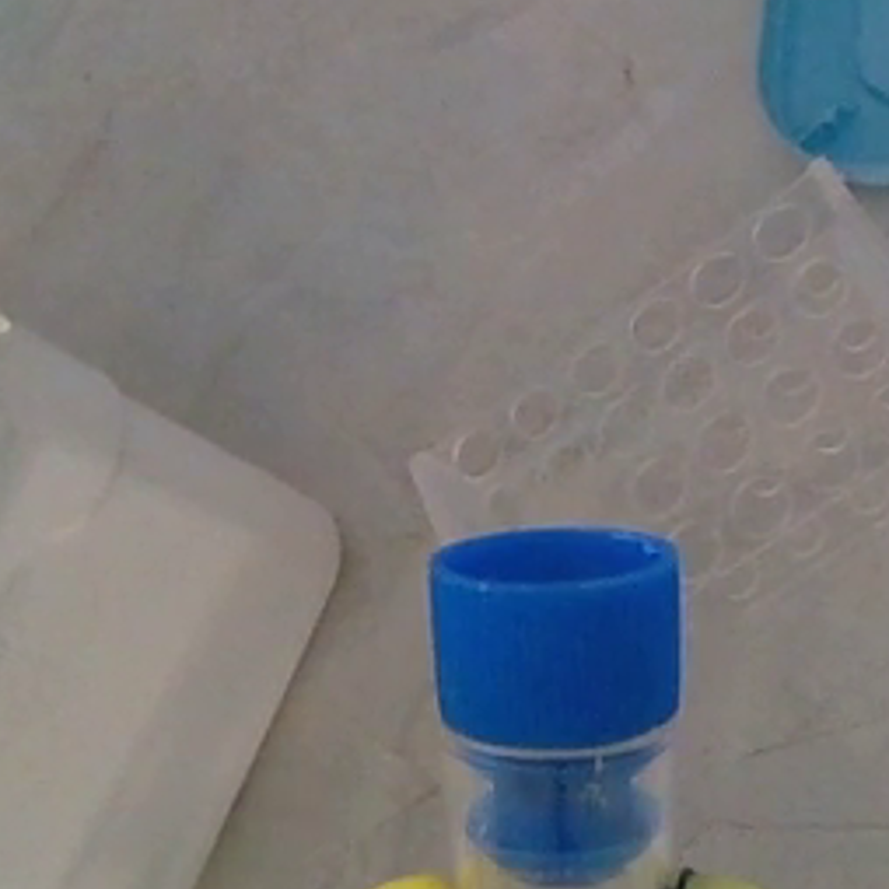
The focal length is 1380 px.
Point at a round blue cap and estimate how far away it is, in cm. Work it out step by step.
Pixel: (558, 624)
Edges: (432, 640), (680, 640)
Size in the image = 680 − 432 = 248 px
Actual size ≈ 1.5 cm
Distance = focal length × actual size / size in the image = 1380 × 1.5 / 248 = 8.3 cm
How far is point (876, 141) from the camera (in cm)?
36.1
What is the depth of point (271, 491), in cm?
38.0
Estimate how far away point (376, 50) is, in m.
0.475
